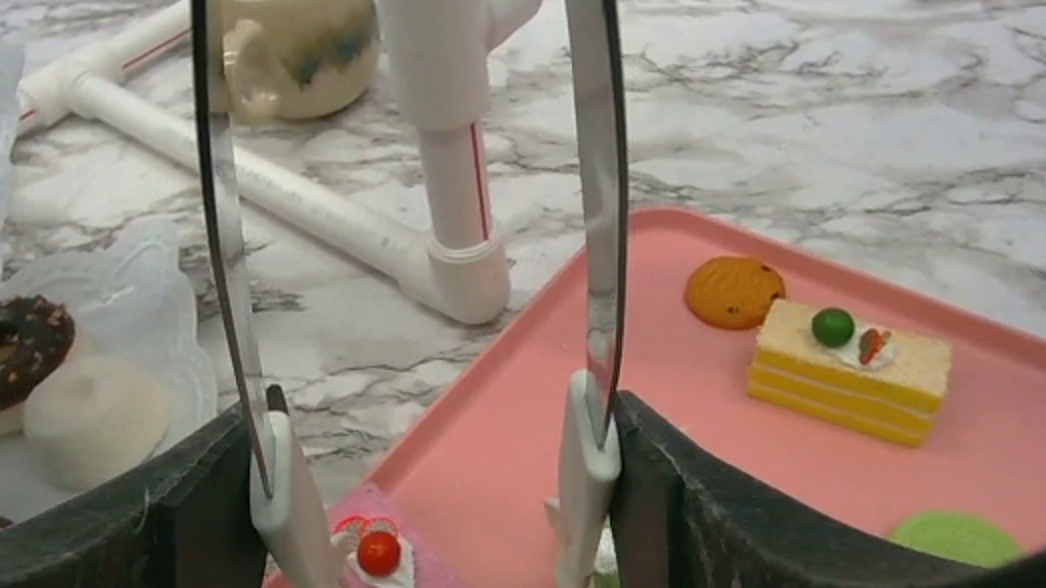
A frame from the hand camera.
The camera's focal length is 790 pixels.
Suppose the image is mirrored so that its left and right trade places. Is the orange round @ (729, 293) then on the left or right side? left
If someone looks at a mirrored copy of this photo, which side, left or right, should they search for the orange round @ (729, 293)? left
